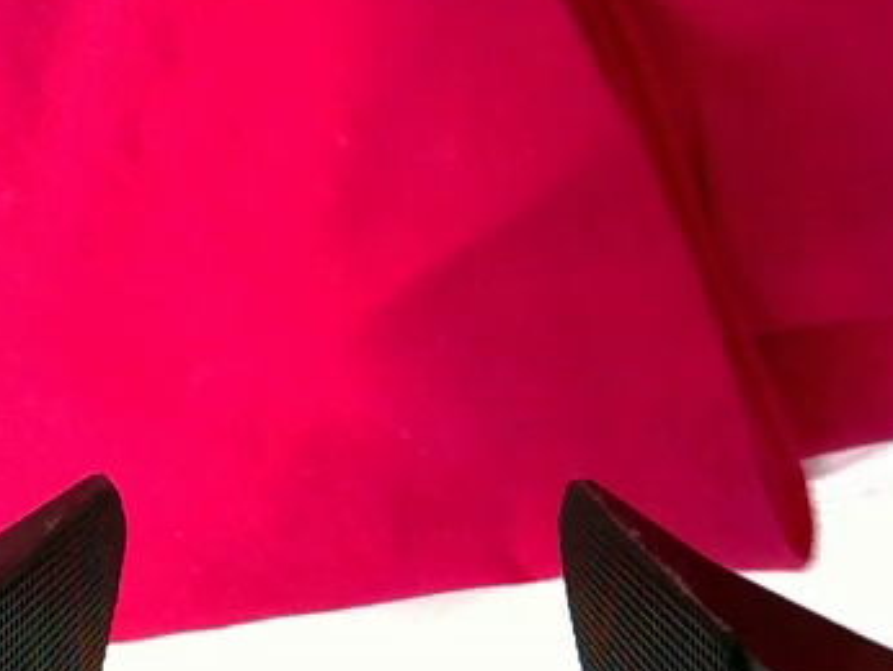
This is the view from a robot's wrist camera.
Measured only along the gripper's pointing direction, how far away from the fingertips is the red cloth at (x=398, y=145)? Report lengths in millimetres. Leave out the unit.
64
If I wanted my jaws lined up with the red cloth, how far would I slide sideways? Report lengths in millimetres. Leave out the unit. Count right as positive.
10
